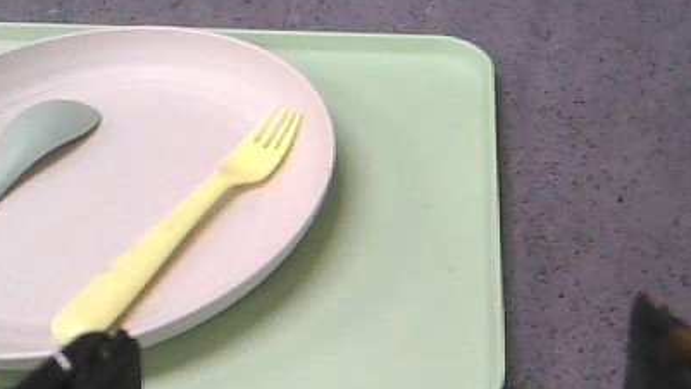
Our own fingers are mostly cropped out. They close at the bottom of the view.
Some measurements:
In this picture, how far from the camera is the tray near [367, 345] in m?
=> 0.339 m
In the direction the gripper is pointing, how far off is the fork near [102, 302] in m?
=> 0.211 m
Is the muted-green spoon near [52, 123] still farther away than 0.6 m along the line the tool tip is pointing? Yes or no?
=> no
Fingertips: closer than 0.17 m to the plate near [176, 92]? Yes or no?
=> no
For alignment with the fork, what lateral step should the arm take in m?
=> 0.111 m to the left
